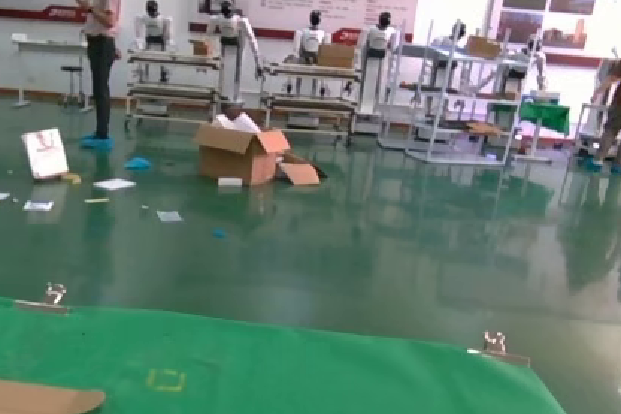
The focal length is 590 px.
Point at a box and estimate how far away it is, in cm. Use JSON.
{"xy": [229, 153], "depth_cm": 439.8}
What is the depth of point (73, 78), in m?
6.120
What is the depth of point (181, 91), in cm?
598.5
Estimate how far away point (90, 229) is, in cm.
340.6
